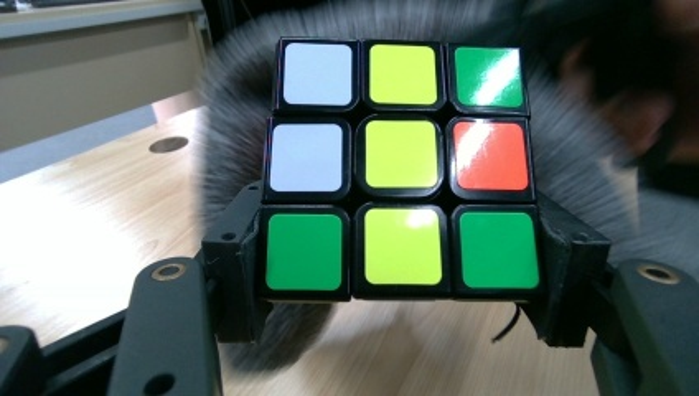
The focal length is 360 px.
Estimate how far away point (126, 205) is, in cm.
35.1
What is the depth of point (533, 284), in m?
0.076
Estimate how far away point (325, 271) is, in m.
0.078
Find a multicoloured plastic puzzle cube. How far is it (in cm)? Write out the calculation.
Position in the image: (399, 215)
Opposite edges: (266, 169), (531, 169)
Apparent size = 531 - 266 = 265 px
Actual size ~ 6.2 cm
Distance from the camera = focal length * actual size / apparent size = 360 * 6.2 / 265 = 8.4 cm
